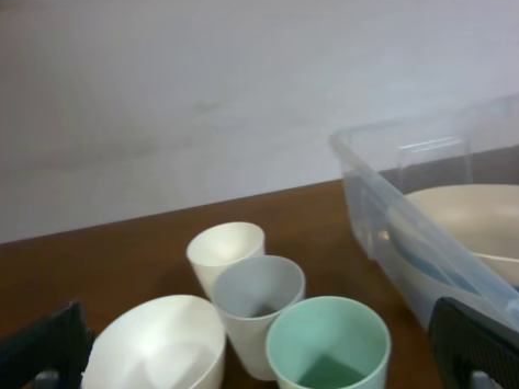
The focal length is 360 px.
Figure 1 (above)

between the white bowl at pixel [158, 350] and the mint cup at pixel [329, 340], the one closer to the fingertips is the mint cup.
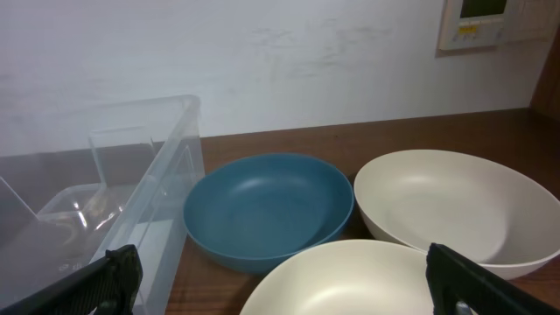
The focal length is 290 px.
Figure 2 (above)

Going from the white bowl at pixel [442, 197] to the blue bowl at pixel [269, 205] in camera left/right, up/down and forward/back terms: 23.2 cm to the left, 1.4 cm down and 1.7 cm forward.
